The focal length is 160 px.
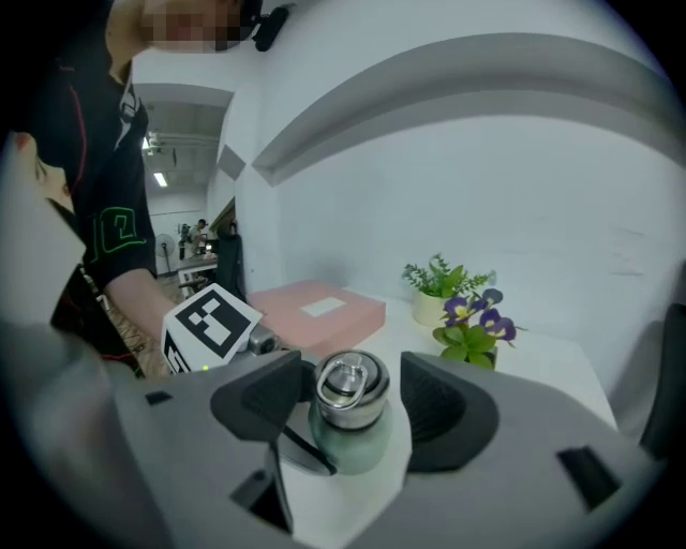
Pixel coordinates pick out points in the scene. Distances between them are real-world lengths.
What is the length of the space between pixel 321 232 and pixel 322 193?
0.182 m

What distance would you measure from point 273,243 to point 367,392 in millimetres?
1190

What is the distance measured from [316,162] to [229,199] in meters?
1.513

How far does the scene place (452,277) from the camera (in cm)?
35.3

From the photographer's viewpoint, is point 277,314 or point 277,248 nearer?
point 277,314

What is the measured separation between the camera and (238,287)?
1.345 meters

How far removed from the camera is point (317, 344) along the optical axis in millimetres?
246

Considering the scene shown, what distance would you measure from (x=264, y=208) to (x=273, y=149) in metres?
0.407

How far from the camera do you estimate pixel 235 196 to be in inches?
43.35

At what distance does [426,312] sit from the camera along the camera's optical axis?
14.50 inches

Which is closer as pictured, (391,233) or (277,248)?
(391,233)

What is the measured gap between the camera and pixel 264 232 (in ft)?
3.455

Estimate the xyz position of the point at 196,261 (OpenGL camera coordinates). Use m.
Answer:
(-1.962, 0.137, -1.663)

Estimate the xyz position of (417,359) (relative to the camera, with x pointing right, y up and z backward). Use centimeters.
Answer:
(3.7, -4.7, -7.5)

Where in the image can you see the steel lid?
[348,386]

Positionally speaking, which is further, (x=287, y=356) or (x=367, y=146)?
(x=367, y=146)

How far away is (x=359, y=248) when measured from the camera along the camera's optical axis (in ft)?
2.042

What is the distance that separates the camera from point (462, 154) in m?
0.323
